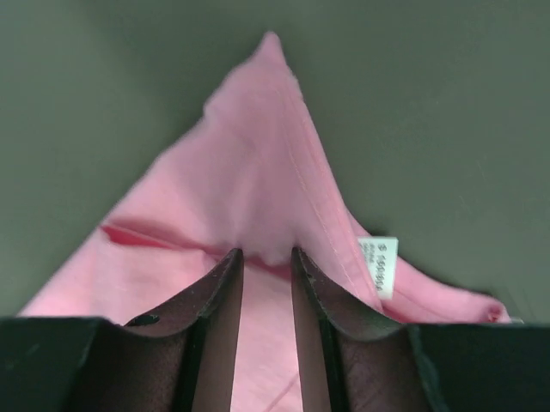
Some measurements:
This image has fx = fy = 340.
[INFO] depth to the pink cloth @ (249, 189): 14 centimetres
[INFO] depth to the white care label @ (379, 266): 15 centimetres
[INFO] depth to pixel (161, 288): 16 centimetres
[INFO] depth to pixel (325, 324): 7 centimetres
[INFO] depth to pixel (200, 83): 13 centimetres
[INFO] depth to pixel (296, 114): 13 centimetres
